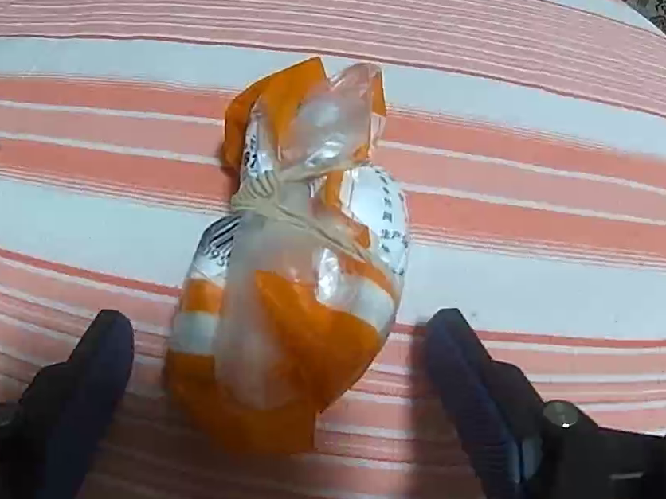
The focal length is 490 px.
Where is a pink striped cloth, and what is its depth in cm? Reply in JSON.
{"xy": [602, 212], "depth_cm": 13.9}
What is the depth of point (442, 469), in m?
0.096
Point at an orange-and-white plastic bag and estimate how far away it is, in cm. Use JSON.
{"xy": [292, 285], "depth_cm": 8.9}
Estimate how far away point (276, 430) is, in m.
0.079
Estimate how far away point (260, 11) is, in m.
0.208
